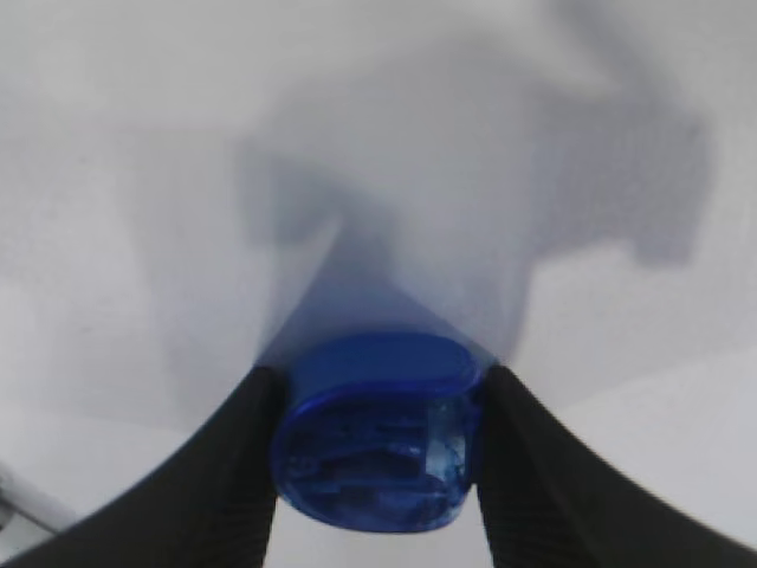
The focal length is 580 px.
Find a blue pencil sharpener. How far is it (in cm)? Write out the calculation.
Location: (374, 452)
Endpoints: (367, 530), (384, 333)
Size in the image = √((384 - 367)² + (530 - 333)²) = 198 px
Real size ≈ 3.7 cm
Distance from the camera = focal length · real size / size in the image = 580 · 3.7 / 198 = 10.8 cm
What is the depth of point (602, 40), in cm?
8.8
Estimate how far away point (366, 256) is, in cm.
10.3
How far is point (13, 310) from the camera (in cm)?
10.6
